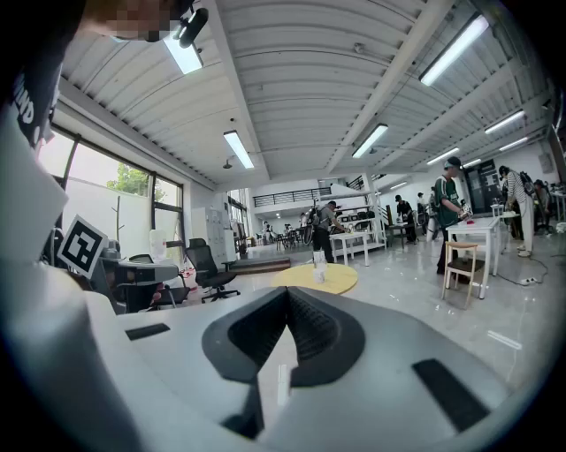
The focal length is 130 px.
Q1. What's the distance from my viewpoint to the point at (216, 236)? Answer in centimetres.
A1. 327.4 cm.

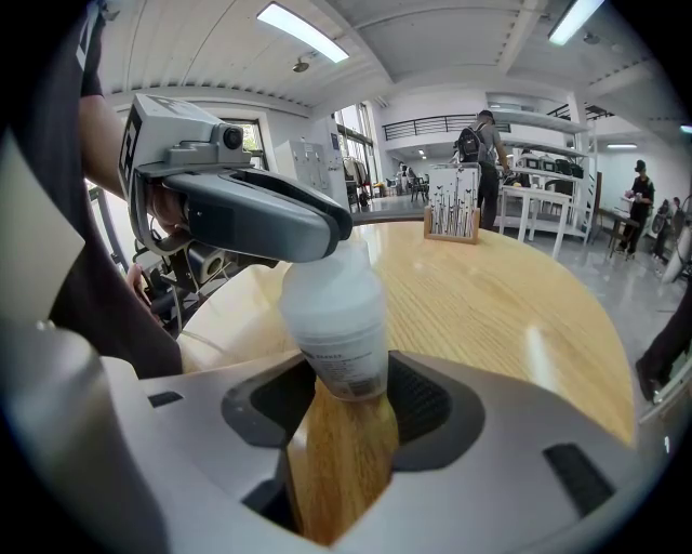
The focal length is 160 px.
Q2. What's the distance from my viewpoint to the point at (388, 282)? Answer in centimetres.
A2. 20.4 cm.

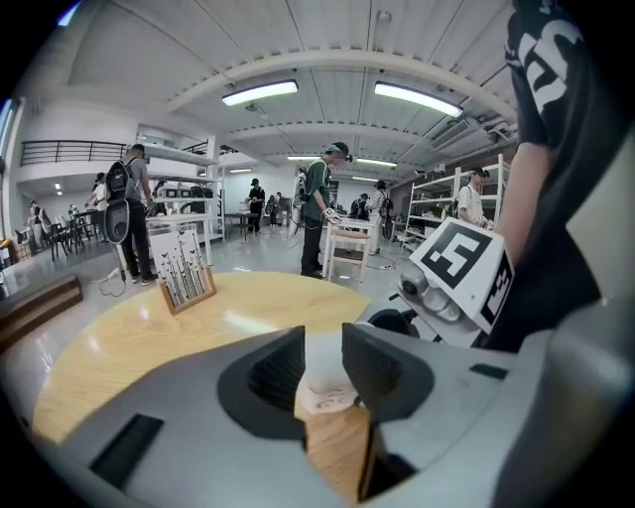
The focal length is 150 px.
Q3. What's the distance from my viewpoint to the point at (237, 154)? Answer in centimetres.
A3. 442.5 cm.

